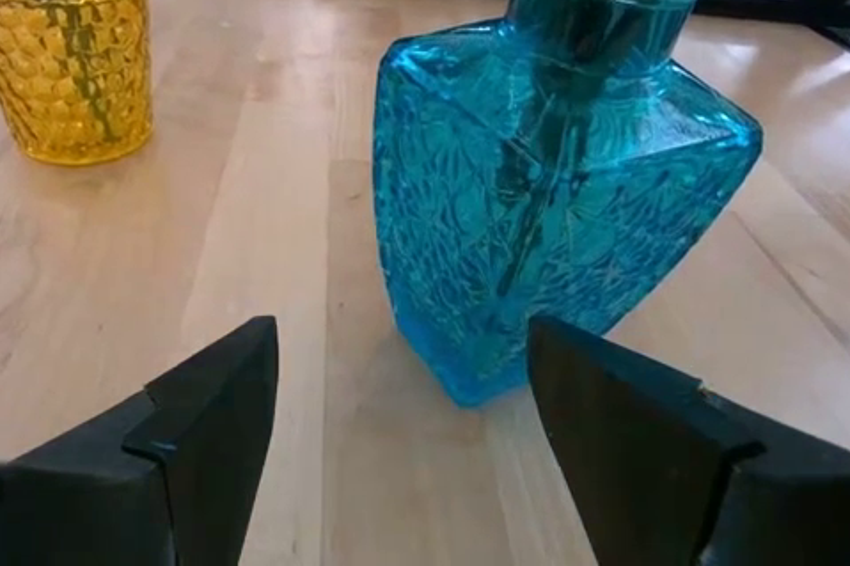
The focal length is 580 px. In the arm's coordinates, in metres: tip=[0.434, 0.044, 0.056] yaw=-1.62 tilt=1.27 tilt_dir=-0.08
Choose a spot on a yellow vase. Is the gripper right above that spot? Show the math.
Yellow vase: pixel (55, 43)
Going straight down, the gripper lands at: (372, 517)
Error right in the image ~ -0.123 m
Error up in the image ~ 0.144 m
Image right, in the arm's axes = (cos(yaw), sin(yaw)) = (cos(-1.62), sin(-1.62)) = (-0.049, -0.999)
Image up, in the arm's axes = (-sin(yaw), cos(yaw)) = (0.999, -0.049)
Move = error right * image right + error up * image up = -0.123 * (-0.049, -0.999) + 0.144 * (0.999, -0.049) = (0.150, 0.116) m
New position = tip + move = (0.434, 0.044) + (0.150, 0.116) = (0.584, 0.160) m
Distance to move = sqrt(0.150**2 + 0.116**2) = 0.190 m
Lined up (within 0.02 m)? 0.190 >= 0.02, so no
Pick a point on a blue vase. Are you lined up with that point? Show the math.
Blue vase: pixel (559, 194)
Going straight down, the gripper lands at: (372, 517)
Error right in the image ~ 0.024 m
Error up in the image ~ 0.011 m
Image right, in the arm's axes = (cos(yaw), sin(yaw)) = (cos(-1.62), sin(-1.62)) = (-0.049, -0.999)
Image up, in the arm's axes = (-sin(yaw), cos(yaw)) = (0.999, -0.049)
Move = error right * image right + error up * image up = 0.024 * (-0.049, -0.999) + 0.011 * (0.999, -0.049) = (0.010, -0.025) m
New position = tip + move = (0.434, 0.044) + (0.010, -0.025) = (0.444, 0.019) m
Distance to move = sqrt(0.010**2 + (-0.025)**2) = 0.027 m
Lined up (within 0.02 m)? 0.027 >= 0.02, so no
